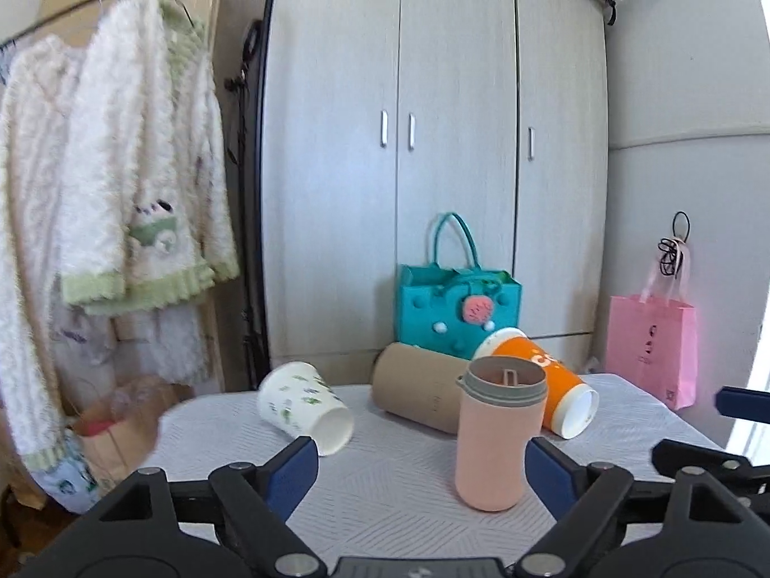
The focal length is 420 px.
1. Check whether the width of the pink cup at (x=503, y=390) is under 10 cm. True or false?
True.
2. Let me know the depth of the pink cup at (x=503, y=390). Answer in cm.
26.8 cm.
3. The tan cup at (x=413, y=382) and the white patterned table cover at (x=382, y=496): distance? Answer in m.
0.123 m.
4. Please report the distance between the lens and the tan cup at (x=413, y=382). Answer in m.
0.407 m.
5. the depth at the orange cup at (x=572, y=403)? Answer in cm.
38.9 cm.
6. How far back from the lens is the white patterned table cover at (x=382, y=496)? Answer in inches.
12.7 in.
